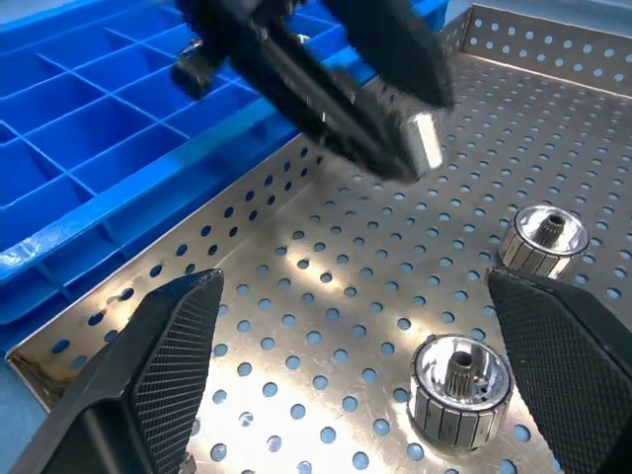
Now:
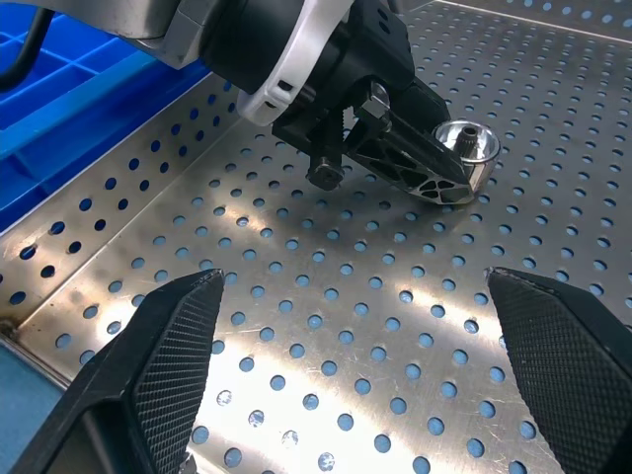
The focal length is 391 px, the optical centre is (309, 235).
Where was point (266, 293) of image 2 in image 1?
[327, 385]
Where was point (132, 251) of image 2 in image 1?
hidden
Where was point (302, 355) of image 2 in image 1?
[363, 465]
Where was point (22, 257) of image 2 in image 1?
[90, 323]
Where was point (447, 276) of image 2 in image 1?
hidden
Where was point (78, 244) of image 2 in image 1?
hidden
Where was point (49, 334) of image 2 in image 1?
hidden
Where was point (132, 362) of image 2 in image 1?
on the gripper
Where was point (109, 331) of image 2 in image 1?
hidden
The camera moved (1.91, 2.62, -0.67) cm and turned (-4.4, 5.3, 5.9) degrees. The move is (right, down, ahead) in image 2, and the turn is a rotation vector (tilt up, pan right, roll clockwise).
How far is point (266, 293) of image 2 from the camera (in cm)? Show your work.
In image 1: (327, 385)
Lens distortion: small
Without the rotation = (327, 385) rotated by (4.4, -5.3, -5.9) degrees = (304, 351)
Shift in y = 351 - 293 = 58 px
Pixels from centre = 351 - 235 = 116 px
Depth = (focal length * move down - pixels from centre * move ahead) / shift = (391 * 2.62 - 116 * (-0.67)) / 58 = (1024.42 - (-77.72)) / 58 = 1102.14 / 58 = 19.0 cm
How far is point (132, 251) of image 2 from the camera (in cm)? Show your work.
In image 1: hidden, so can't triangulate
Estimated depth ≈ 20.5 cm
